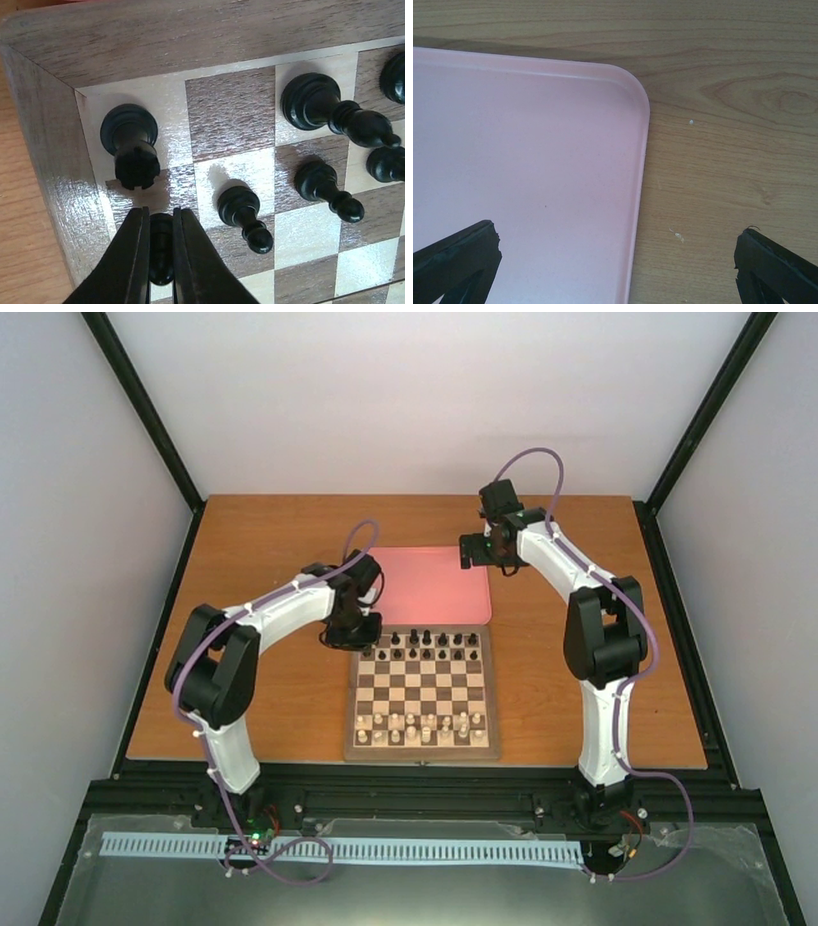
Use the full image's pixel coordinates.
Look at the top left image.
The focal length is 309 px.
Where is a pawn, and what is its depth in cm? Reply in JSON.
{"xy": [243, 211], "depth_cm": 10.5}
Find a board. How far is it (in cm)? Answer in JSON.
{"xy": [170, 28], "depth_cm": 9.0}
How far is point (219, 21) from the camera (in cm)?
9.2
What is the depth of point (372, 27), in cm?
10.1
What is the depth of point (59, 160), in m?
0.10
